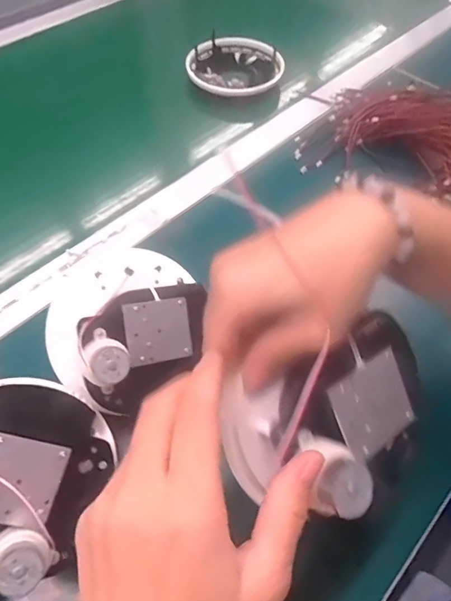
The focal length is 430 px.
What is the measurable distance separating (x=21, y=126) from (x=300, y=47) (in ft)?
2.371

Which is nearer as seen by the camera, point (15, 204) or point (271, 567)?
point (271, 567)

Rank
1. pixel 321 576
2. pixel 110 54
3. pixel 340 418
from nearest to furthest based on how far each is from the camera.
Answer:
pixel 340 418 < pixel 321 576 < pixel 110 54

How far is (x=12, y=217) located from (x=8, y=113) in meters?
0.276

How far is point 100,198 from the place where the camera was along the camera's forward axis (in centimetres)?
125.2

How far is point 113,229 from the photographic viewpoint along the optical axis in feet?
1.463

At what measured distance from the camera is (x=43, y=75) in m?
1.043

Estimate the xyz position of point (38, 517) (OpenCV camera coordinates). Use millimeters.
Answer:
(-109, 127, 249)

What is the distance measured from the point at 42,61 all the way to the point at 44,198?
0.352 m

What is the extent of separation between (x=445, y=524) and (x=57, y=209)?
1.263 metres

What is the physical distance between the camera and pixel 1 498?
0.245m

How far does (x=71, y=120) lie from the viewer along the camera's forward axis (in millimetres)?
1121

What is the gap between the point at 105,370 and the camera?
0.908 ft

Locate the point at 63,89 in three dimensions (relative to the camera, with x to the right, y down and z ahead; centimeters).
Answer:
(-40.7, -52.9, 106.7)

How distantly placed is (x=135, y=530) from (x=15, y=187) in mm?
1224

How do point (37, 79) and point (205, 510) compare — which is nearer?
point (205, 510)

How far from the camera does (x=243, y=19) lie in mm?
943

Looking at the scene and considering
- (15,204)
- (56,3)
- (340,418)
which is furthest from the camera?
(15,204)

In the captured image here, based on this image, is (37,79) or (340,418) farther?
(37,79)

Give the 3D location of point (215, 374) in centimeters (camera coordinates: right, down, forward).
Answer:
(-0.4, 3.2, 18.2)

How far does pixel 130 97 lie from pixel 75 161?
0.237 meters

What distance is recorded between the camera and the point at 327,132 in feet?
1.693

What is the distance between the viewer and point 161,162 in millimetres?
1205
